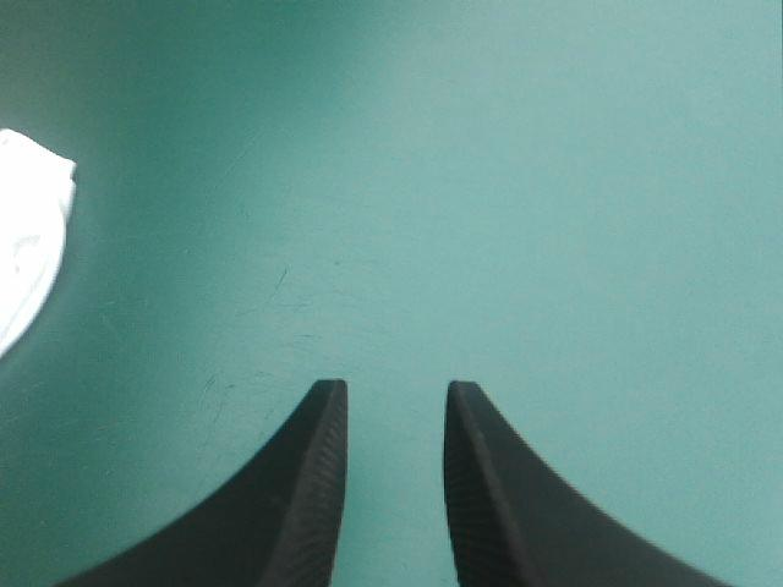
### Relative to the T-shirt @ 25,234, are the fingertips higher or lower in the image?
The fingertips are lower in the image.

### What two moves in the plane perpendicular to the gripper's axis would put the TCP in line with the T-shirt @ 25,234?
Move the gripper 24.3cm left and 5.0cm down.

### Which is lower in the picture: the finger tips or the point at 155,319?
In the picture, the finger tips appear lower than the point at 155,319.

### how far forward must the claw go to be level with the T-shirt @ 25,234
Roughly 28.0cm.

